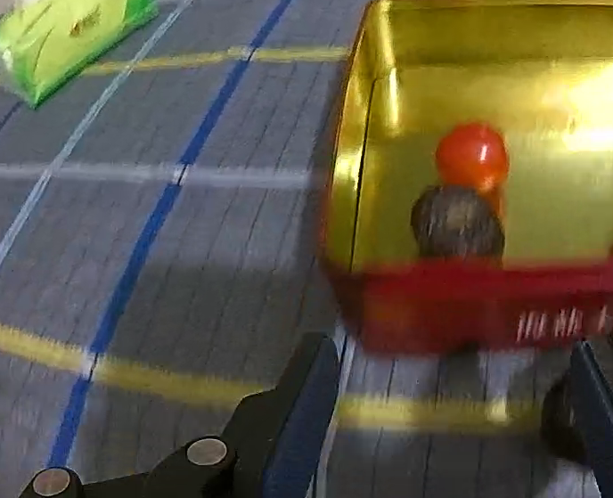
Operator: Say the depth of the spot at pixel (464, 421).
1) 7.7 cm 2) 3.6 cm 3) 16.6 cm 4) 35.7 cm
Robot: 3
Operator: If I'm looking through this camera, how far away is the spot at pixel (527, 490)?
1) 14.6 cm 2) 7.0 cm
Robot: 1
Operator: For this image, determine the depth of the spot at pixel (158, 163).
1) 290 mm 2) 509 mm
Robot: 1
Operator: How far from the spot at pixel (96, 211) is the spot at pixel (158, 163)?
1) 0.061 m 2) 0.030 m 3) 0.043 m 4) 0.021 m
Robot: 3
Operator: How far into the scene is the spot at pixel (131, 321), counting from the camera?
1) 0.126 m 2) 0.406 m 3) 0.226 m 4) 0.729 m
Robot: 3
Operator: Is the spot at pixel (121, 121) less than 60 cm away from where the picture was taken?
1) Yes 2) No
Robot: 1
